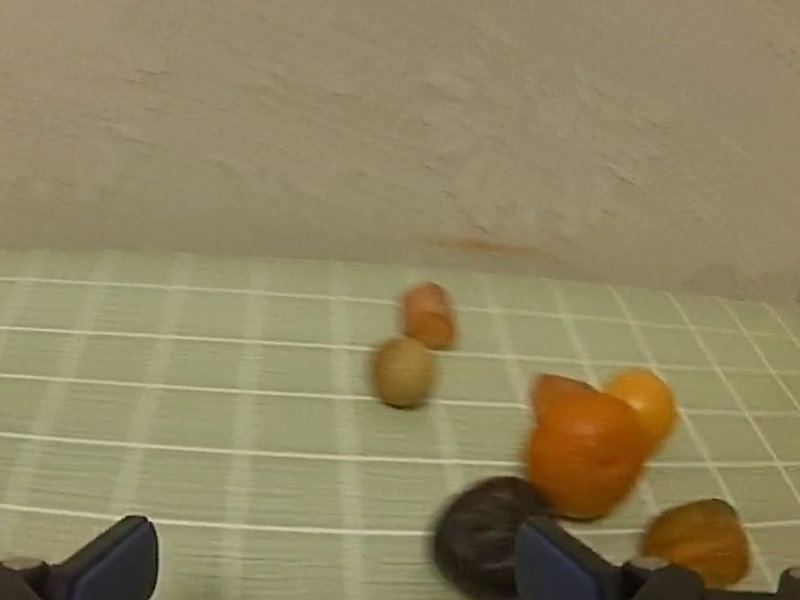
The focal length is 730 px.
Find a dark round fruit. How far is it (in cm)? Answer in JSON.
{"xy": [471, 541], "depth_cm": 20.6}
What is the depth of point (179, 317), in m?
0.32
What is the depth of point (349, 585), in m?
0.21
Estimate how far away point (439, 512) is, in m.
0.22
